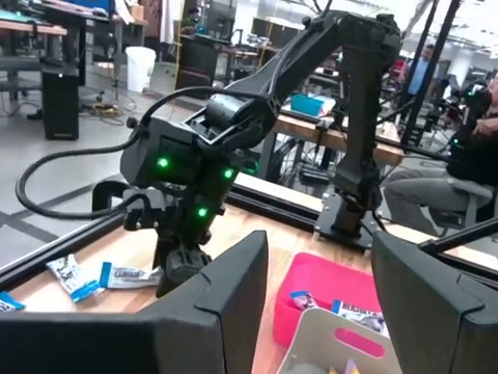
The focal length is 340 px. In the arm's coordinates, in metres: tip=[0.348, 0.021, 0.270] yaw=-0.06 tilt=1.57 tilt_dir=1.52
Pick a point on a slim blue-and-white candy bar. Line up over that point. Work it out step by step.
Slim blue-and-white candy bar: pixel (79, 286)
Going straight down, the gripper lands: below the picture
Offset right in the picture: about -0.223 m
Offset up in the picture: about 0.250 m
Picture right, in the arm's axes = (cos(yaw), sin(yaw)) = (cos(-0.06), sin(-0.06)) = (0.998, -0.060)
Picture up, in the arm's axes = (-sin(yaw), cos(yaw)) = (0.060, 0.998)
Move = offset right * picture right + offset up * picture up = -0.223 * (0.998, -0.060) + 0.250 * (0.060, 0.998) = (-0.208, 0.263) m
Goal = tip + move = (0.348, 0.021) + (-0.208, 0.263) = (0.140, 0.284) m
Length of the move = sqrt((-0.208)^2 + 0.263^2) = 0.335 m
Lined up to begin with (within 0.02 m)? 0.335 >= 0.02, so no
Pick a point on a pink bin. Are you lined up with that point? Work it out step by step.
Pink bin: pixel (333, 282)
Going straight down, the gripper lands: below the picture
Offset right in the picture: about 0.103 m
Offset up in the picture: about 0.327 m
Picture right, in the arm's axes = (cos(yaw), sin(yaw)) = (cos(-0.06), sin(-0.06)) = (0.998, -0.060)
Picture up, in the arm's axes = (-sin(yaw), cos(yaw)) = (0.060, 0.998)
Move = offset right * picture right + offset up * picture up = 0.103 * (0.998, -0.060) + 0.327 * (0.060, 0.998) = (0.122, 0.320) m
Goal = tip + move = (0.348, 0.021) + (0.122, 0.320) = (0.470, 0.341) m
Length of the move = sqrt(0.122^2 + 0.320^2) = 0.342 m
Lined up (within 0.02 m)? 0.342 >= 0.02, so no
